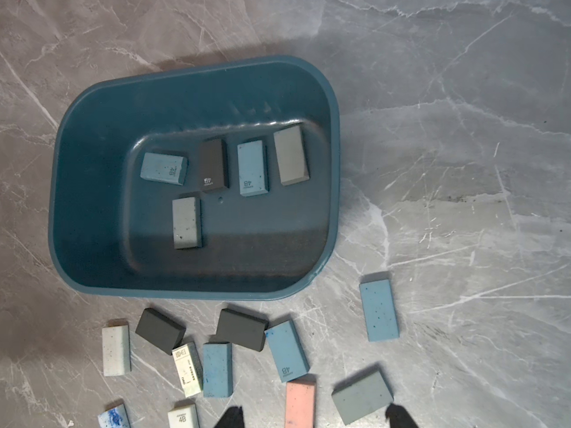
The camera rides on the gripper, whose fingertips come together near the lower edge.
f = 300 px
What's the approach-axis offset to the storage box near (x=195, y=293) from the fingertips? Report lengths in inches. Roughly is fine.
5 inches

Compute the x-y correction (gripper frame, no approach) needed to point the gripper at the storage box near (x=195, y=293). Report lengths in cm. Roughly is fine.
9 centimetres to the left, then 3 centimetres down

